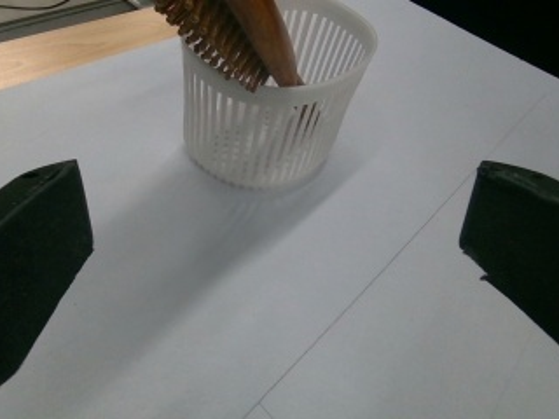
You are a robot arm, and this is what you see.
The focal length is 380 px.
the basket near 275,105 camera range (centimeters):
21
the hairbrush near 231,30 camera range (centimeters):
16
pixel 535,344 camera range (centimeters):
25
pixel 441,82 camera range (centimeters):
44
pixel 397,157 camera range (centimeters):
34
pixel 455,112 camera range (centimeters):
40
